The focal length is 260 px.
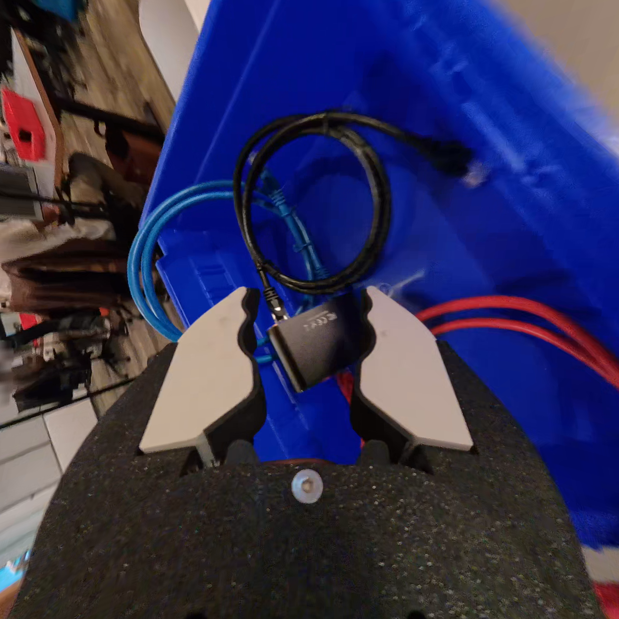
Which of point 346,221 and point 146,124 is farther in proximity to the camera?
point 146,124

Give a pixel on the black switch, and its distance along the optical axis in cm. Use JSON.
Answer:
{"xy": [315, 345], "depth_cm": 18.7}

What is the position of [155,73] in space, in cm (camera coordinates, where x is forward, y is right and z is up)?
(181.2, -107.4, 164.7)

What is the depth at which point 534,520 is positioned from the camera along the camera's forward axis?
1.91 inches

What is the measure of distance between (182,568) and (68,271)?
1977 millimetres

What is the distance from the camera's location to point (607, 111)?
0.120m

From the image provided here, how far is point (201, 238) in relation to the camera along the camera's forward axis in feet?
0.784

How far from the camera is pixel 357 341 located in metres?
0.194

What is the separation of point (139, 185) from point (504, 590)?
2.492 m

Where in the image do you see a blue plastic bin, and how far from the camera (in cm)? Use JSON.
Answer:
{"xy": [469, 234], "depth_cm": 15.9}

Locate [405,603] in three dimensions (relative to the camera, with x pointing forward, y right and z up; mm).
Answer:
(37, 14, -42)

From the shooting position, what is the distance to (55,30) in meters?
2.490

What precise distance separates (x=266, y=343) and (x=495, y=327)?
6.39 inches

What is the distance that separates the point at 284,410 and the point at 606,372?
0.601 feet

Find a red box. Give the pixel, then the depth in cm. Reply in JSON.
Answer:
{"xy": [23, 134], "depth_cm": 147.4}

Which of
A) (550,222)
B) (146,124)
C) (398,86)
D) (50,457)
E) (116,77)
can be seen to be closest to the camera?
(550,222)

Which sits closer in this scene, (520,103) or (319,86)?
(520,103)

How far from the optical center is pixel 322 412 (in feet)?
0.714

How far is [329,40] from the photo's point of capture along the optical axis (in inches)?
5.90

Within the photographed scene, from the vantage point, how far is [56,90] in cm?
289.9
